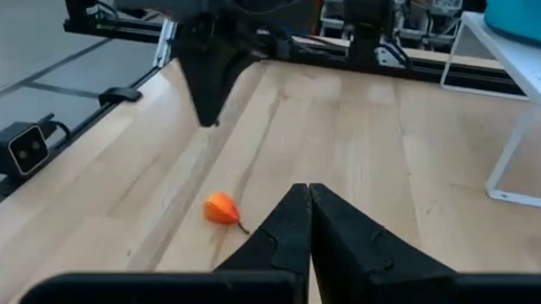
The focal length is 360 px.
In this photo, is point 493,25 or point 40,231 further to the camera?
point 493,25

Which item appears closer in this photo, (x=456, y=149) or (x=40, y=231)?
(x=40, y=231)

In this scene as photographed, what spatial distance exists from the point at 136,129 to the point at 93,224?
17.2cm

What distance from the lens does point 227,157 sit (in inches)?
17.80

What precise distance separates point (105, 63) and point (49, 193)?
253.4 cm

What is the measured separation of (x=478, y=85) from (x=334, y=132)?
345 mm

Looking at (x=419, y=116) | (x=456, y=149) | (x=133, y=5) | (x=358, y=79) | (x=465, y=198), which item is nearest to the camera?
(x=133, y=5)

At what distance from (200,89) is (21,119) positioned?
6.821 ft

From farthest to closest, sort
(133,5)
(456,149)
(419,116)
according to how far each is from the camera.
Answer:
1. (419,116)
2. (456,149)
3. (133,5)

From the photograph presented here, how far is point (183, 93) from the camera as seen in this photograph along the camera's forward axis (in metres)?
0.586

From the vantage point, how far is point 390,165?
0.458 meters

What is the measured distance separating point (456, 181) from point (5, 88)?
258.8 centimetres

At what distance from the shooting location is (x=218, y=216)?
35.7cm

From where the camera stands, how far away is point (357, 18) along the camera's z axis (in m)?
0.642

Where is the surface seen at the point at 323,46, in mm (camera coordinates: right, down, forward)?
(108, -216, 729)

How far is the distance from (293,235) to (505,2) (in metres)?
0.522

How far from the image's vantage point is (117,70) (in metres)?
2.506

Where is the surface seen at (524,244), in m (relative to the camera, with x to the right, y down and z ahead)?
(0.257, 0.093, 0.365)

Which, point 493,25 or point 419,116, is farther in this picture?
point 419,116

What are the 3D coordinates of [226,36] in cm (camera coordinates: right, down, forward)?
(-3.5, -9.2, 28.4)

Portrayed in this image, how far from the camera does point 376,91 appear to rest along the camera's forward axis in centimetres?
63.8

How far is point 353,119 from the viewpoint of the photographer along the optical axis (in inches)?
21.68

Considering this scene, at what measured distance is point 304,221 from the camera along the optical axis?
78mm
